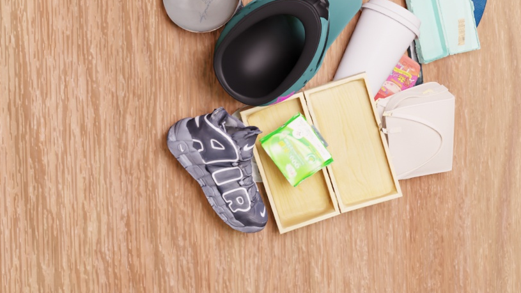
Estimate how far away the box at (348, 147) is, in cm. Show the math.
Opposite edges: (260, 177), (385, 137)
Real span across the view ≈ 24.8 cm
Span in pixels = √((385 - 260)² + (177 - 137)²) = 131 px
Focal length ≈ 590 px
Depth = focal length · real span / span in pixels = 590 · 24.8 / 131 = 111.7 cm
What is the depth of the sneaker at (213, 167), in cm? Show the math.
Opposite edges: (180, 119), (262, 229)
Real span across the view ≈ 24.7 cm
Span in pixels = √((262 - 180)² + (229 - 119)²) = 137 px
Depth = focal length · real span / span in pixels = 590 · 24.7 / 137 = 106.4 cm
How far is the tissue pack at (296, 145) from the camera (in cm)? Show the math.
Opposite edges: (281, 125), (315, 173)
Real span across the view ≈ 10.7 cm
Span in pixels = √((315 - 281)² + (173 - 125)²) = 59 px
Depth = focal length · real span / span in pixels = 590 · 10.7 / 59 = 107.0 cm
